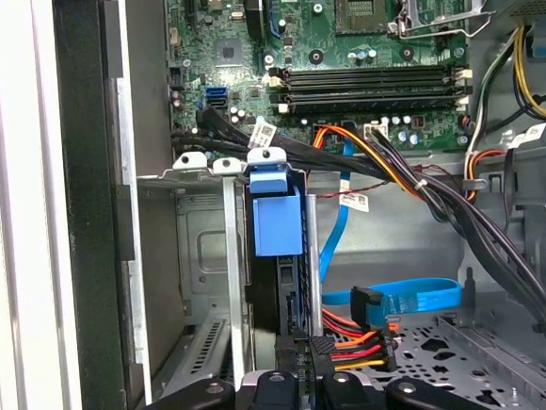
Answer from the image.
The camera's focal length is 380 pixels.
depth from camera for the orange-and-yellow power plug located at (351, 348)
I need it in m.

0.173 meters

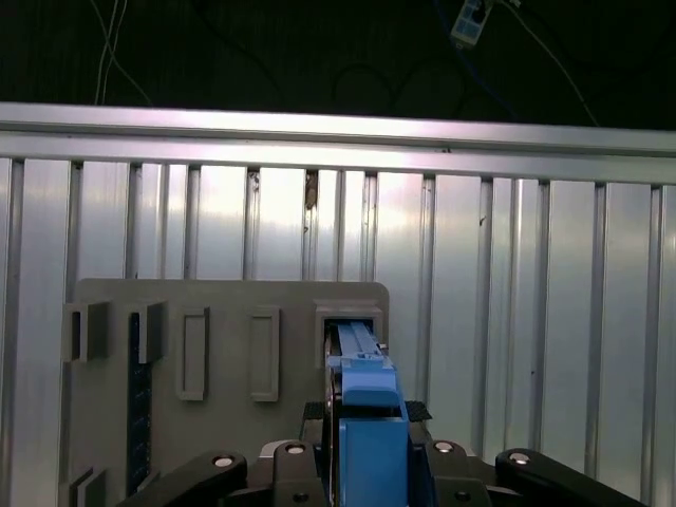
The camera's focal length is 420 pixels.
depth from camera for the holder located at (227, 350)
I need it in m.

0.272 meters

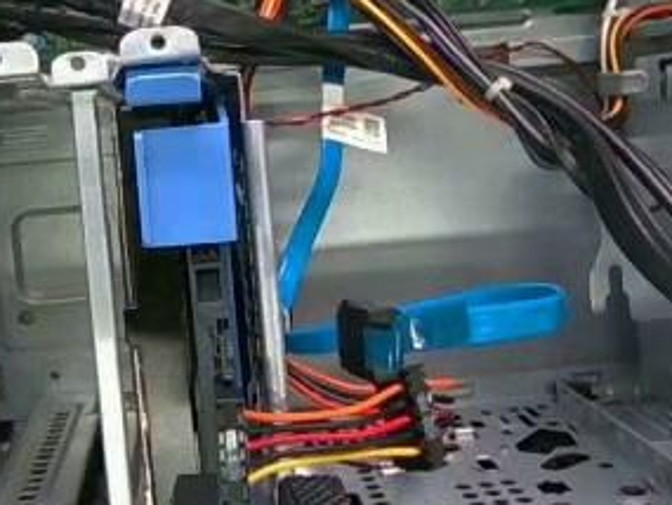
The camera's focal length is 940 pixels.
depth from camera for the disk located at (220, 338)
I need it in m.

0.216 meters

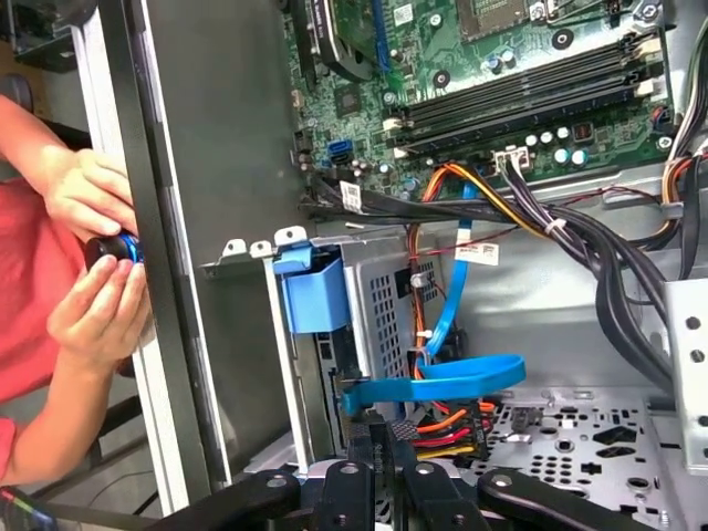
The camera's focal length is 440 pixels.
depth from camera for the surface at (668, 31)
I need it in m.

0.245 meters

